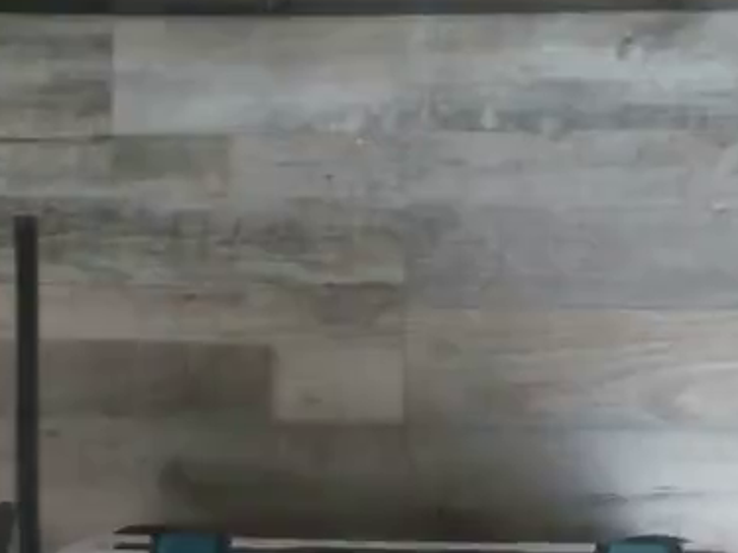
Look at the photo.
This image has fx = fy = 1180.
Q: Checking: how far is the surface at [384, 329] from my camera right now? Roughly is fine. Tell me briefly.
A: About 97 cm.
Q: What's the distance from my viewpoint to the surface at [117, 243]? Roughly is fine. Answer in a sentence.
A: It's about 98 cm away.
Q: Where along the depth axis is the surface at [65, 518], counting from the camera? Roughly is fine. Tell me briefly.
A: Roughly 96 cm.
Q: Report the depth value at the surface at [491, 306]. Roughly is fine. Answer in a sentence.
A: It's roughly 97 cm from the lens.
